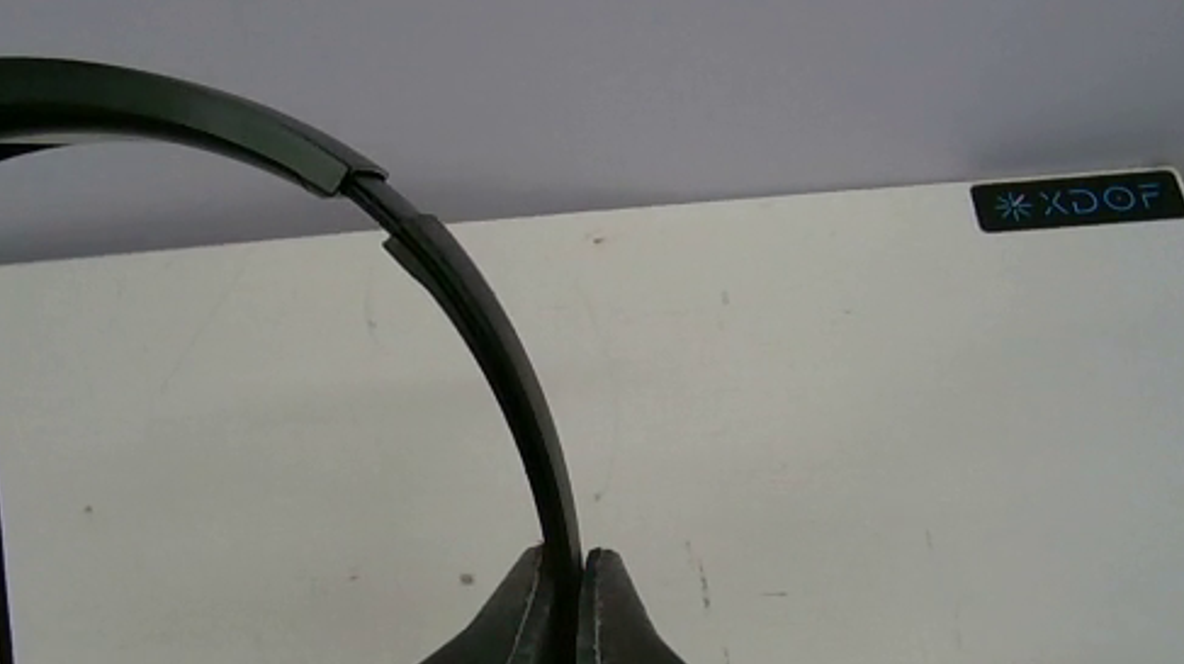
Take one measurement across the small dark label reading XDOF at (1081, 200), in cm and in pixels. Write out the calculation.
Real span ≈ 11.1 cm
Edge pixels: (974, 209), (1183, 193)
Span in the image = √((1183 − 974)² + (209 − 193)²) = 210 px
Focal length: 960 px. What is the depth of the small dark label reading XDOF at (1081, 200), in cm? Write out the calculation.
Distance from the camera = focal length × real span ÷ span in the image = 960 × 11.1 ÷ 210 = 50.7 cm
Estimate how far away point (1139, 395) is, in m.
0.46
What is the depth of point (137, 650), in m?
0.45
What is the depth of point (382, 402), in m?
0.50
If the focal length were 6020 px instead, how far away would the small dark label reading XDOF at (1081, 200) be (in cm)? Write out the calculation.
Distance from the camera = focal length × real span ÷ span in the image = 6020 × 11.1 ÷ 210 = 318.2 cm
